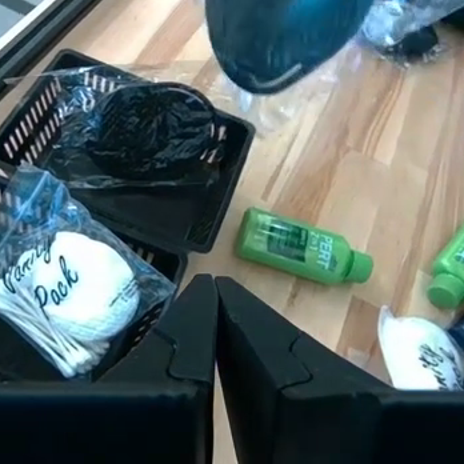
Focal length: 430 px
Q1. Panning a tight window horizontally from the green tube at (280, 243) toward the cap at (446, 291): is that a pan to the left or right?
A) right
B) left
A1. A

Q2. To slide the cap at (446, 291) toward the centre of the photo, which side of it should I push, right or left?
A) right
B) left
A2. A

